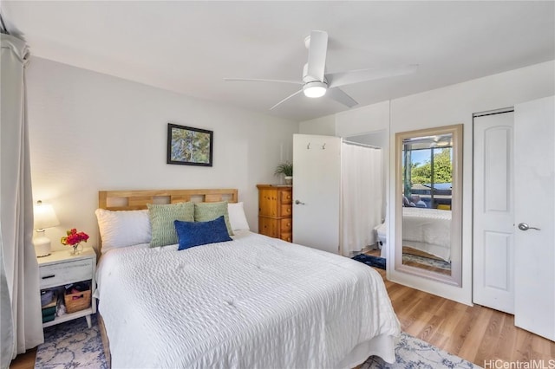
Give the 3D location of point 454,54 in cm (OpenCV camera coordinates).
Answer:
(153, -112, 208)

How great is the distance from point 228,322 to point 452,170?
294 cm

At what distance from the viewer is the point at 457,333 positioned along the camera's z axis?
7.04 feet

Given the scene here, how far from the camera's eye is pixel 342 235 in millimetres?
3811

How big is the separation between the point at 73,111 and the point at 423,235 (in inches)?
163

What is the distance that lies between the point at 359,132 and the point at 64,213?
3.69 m

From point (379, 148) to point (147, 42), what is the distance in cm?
409

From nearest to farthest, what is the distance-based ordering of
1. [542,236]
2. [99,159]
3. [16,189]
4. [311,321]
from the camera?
1. [311,321]
2. [16,189]
3. [542,236]
4. [99,159]

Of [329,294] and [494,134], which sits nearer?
[329,294]

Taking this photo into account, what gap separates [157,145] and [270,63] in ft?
5.42

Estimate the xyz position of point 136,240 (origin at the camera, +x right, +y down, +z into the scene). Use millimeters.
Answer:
(-1374, 546, 2355)

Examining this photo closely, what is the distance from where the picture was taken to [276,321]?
117 centimetres

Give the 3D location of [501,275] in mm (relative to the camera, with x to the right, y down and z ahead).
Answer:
(2310, 934, 2488)

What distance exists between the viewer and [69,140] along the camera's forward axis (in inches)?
92.3

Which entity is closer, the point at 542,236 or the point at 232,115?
the point at 542,236

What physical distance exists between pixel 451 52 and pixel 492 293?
2.44 m

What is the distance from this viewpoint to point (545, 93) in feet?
7.39

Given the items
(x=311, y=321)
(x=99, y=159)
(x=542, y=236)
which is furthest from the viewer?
(x=99, y=159)

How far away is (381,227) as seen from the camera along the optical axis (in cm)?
421

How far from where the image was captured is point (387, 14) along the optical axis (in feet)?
5.19

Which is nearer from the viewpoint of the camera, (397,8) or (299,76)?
(397,8)

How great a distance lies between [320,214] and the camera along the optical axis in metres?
3.70

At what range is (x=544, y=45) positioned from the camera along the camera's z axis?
1.96 m
